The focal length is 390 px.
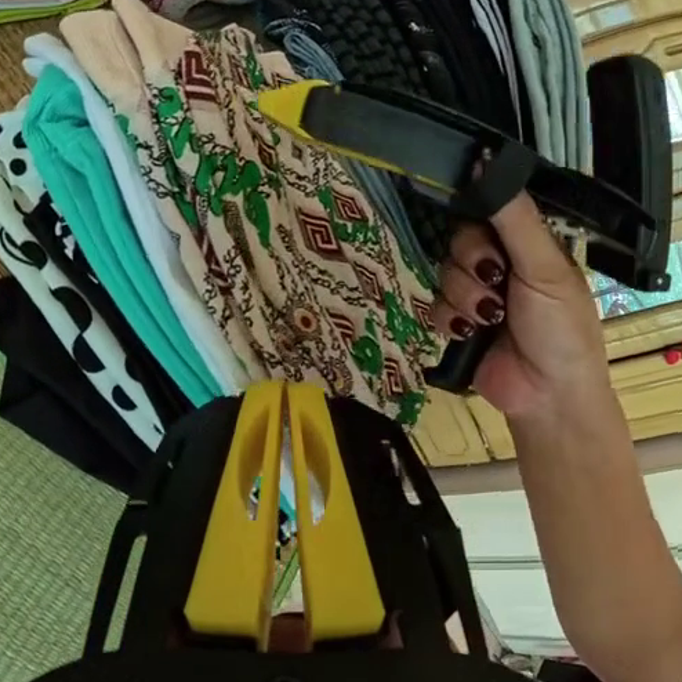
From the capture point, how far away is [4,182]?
187mm

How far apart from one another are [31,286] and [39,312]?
1.8cm

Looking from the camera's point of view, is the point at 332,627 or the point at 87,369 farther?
the point at 87,369

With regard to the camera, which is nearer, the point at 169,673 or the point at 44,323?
the point at 169,673

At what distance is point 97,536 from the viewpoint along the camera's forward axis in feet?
0.668

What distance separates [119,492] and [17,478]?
0.073 m

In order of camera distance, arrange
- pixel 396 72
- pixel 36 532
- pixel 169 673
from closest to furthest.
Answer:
1. pixel 169 673
2. pixel 36 532
3. pixel 396 72

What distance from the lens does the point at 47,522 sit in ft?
0.592

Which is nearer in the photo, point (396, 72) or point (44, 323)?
point (44, 323)

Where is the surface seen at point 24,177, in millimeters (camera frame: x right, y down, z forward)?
(-202, -119, 193)

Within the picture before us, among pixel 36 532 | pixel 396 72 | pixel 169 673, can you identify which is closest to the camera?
pixel 169 673

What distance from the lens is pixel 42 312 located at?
0.670 feet

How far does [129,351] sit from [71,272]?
6.6 cm

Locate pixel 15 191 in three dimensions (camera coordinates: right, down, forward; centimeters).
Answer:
(-20.8, -11.0, 19.1)

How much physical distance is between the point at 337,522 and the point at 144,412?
8.24 inches

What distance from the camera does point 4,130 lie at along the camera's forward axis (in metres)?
0.186

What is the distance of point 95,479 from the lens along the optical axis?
21.7 cm

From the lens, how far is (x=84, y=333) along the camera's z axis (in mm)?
218

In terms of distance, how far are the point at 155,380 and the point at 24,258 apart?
120mm

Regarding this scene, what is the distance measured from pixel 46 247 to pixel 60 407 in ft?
0.345

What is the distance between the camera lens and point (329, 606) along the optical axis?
5.8 centimetres

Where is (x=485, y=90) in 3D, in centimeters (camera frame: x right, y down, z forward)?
(18.7, -31.6, 42.6)

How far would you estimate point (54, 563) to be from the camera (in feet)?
0.570
